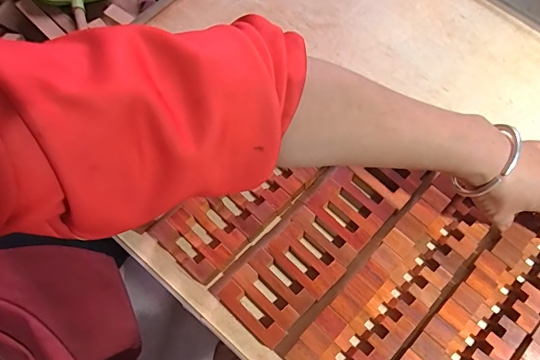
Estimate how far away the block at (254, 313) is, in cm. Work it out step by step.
Endpoints: (222, 287), (279, 342)
Physical span ≈ 8.3 cm
Span in pixels = sqrt((279 - 222)^2 + (342 - 287)^2) = 79 px
Focal length ≈ 390 px
Distance from the camera = focal length * physical span / span in pixels = 390 * 8.3 / 79 = 41.0 cm
